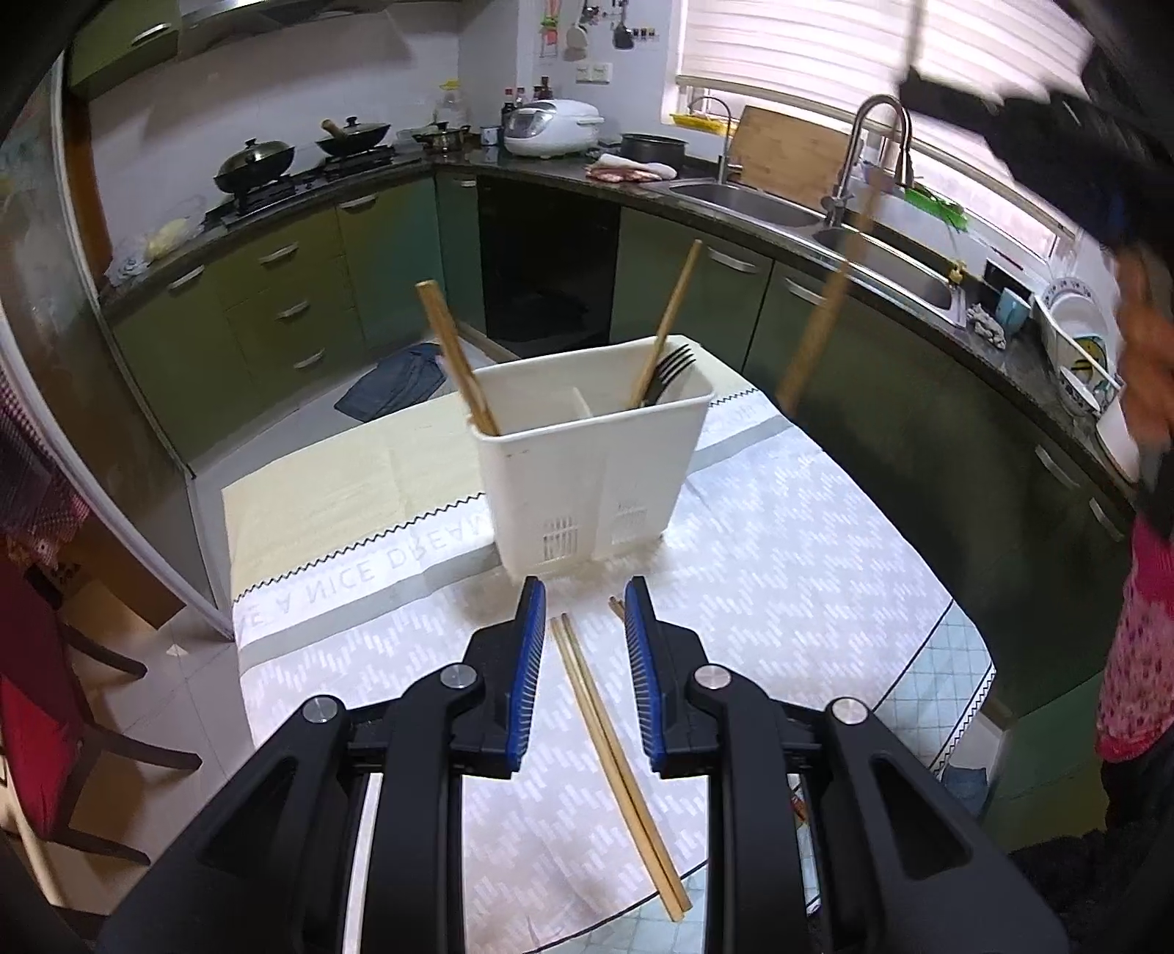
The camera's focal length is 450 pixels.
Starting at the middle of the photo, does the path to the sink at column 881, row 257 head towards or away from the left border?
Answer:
Away from
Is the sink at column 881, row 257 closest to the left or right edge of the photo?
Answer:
Right
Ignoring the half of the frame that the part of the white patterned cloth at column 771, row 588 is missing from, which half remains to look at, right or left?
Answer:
Right
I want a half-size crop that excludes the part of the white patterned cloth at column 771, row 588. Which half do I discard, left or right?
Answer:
Right
